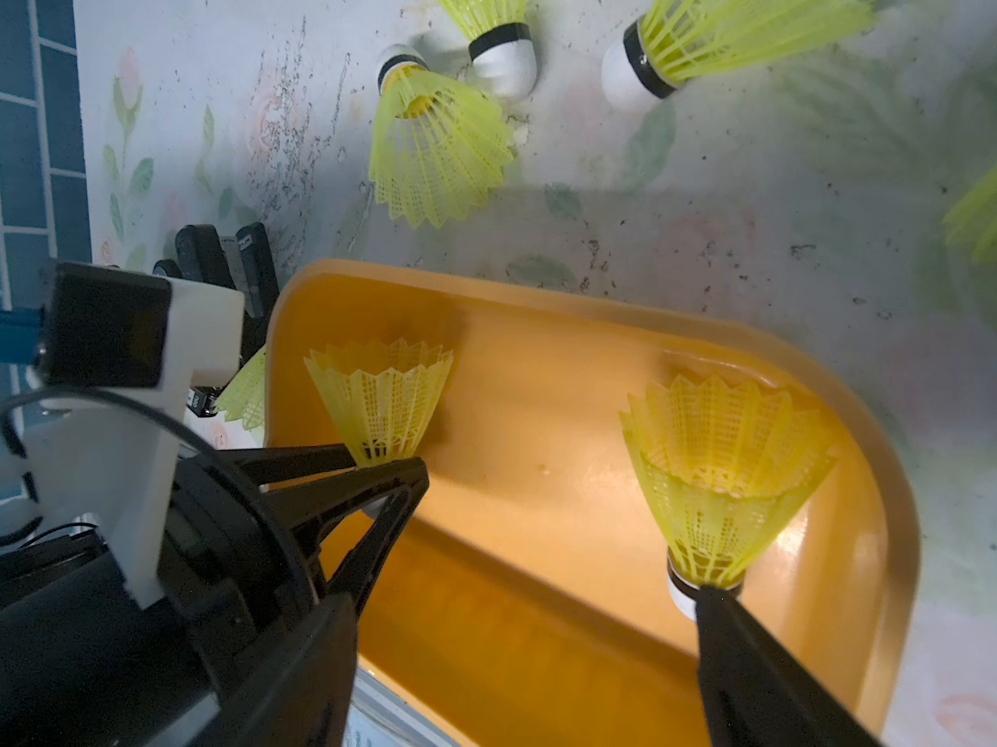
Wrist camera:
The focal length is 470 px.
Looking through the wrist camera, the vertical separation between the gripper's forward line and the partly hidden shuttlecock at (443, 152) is 6 centimetres up.
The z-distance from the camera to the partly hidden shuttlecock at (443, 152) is 21 centimetres.
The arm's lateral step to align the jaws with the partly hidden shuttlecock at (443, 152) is 3 centimetres left.
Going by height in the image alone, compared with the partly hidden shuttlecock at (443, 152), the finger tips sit lower.
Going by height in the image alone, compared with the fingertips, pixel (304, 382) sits higher.
